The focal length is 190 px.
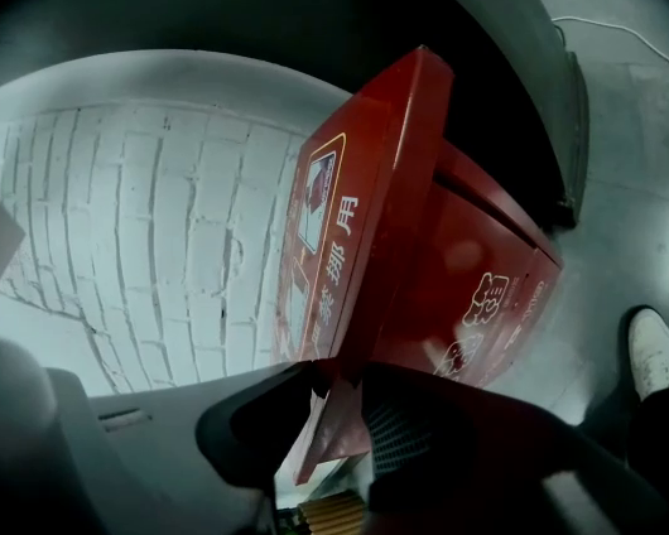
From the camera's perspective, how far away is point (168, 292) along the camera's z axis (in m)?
0.270

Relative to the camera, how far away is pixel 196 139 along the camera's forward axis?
0.687 ft

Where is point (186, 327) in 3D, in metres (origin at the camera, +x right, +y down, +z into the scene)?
(-0.280, 0.110, 0.300)

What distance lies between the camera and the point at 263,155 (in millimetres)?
249

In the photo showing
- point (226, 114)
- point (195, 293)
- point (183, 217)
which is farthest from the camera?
point (195, 293)

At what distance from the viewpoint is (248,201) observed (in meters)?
0.267

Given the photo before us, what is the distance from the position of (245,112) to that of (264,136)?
0.045m

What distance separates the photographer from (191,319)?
0.299 metres

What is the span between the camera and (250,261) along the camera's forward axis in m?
0.301

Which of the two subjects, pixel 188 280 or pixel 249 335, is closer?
pixel 188 280

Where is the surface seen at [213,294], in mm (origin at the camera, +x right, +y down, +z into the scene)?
(-209, 46, 299)

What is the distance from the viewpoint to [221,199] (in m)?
0.254

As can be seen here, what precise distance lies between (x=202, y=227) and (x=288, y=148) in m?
0.175

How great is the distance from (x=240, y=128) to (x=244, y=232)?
155 millimetres

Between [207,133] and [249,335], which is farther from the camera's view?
[249,335]

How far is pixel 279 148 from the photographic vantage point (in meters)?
0.251

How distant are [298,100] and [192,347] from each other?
466 millimetres
